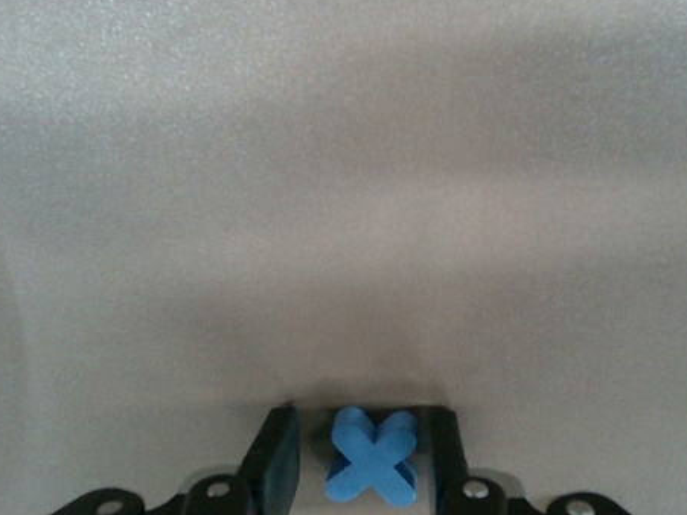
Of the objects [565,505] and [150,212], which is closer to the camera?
[565,505]

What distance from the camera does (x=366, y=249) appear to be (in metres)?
0.145

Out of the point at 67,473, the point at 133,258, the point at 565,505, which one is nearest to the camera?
the point at 565,505

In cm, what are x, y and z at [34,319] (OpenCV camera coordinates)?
(-8.0, 1.6, 16.1)

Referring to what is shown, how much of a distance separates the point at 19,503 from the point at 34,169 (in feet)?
0.325

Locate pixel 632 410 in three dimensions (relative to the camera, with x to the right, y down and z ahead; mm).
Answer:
(76, 40, 150)

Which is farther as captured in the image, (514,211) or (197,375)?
(197,375)

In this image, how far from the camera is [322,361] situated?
15.6 centimetres

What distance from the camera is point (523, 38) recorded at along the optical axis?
0.126 m

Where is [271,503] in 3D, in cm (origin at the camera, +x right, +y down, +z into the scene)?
(-1.6, 5.5, 13.5)

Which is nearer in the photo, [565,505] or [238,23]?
[565,505]

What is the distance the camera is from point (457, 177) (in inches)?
5.40

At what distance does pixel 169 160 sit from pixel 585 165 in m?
0.098

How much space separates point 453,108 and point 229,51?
0.172 ft

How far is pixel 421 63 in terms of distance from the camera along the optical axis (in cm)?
13.0

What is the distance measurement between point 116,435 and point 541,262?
124 millimetres

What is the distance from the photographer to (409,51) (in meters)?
0.130

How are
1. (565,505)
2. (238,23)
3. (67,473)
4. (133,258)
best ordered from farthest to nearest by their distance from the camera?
1. (67,473)
2. (133,258)
3. (238,23)
4. (565,505)

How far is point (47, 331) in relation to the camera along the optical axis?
162mm

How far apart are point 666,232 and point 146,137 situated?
0.126 m

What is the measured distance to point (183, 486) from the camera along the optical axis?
0.172 m

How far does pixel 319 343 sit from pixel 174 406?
44 mm

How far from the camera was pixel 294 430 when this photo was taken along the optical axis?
6.24 inches
